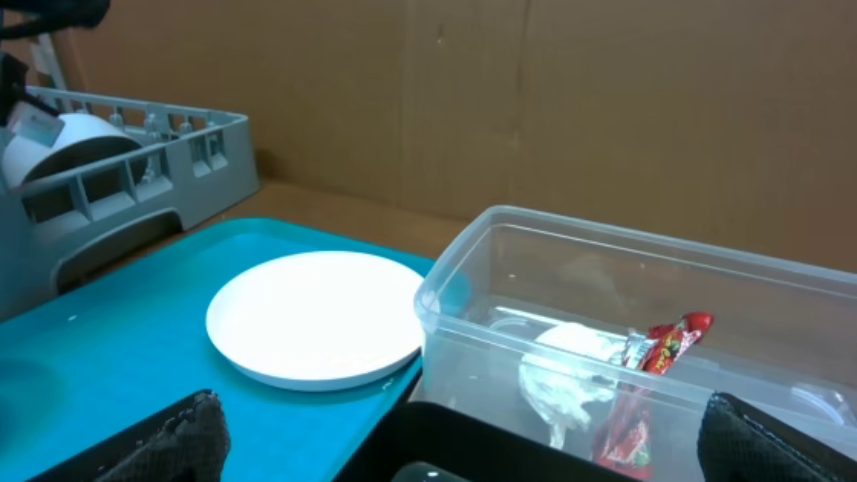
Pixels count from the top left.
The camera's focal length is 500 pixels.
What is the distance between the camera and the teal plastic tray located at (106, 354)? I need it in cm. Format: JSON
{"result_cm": 37}
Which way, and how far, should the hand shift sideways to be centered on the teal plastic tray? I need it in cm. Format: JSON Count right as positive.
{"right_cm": -27}
